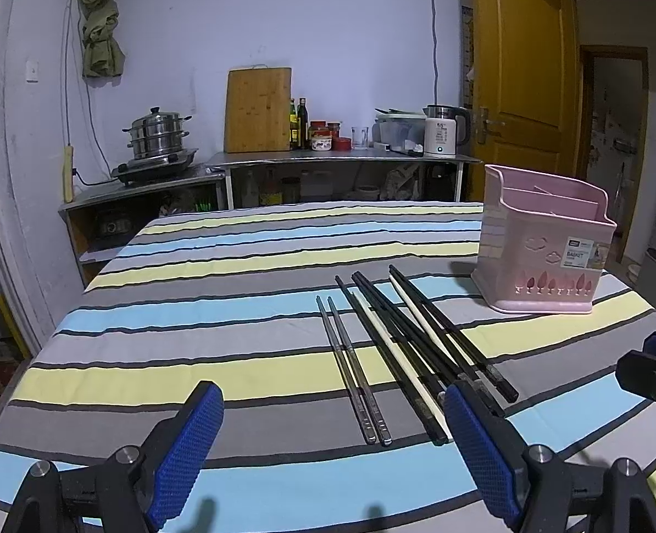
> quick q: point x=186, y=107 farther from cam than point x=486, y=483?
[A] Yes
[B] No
[A]
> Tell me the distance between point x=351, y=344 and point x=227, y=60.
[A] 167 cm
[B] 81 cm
[A]
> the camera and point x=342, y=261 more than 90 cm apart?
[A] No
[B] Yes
[A]
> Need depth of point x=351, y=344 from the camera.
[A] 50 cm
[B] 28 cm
[B]
